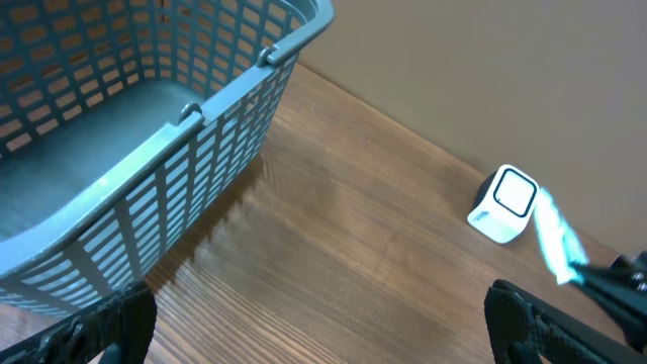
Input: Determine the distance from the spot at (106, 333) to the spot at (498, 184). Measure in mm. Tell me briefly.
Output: Straight line: 658 millimetres.
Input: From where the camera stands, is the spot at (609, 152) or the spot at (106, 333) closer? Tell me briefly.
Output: Closer: the spot at (106, 333)
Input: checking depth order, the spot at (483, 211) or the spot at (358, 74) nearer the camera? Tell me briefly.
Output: The spot at (483, 211) is closest.
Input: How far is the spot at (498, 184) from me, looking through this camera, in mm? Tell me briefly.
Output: I'd say 612 millimetres.
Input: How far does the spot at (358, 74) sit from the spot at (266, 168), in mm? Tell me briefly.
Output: Looks like 317 millimetres.
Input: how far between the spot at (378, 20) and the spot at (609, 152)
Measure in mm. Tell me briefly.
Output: Around 490 millimetres, point to point.
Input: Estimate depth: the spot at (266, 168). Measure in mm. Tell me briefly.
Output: I'd estimate 563 millimetres.
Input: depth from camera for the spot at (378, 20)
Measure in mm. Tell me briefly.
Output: Maybe 626 millimetres.
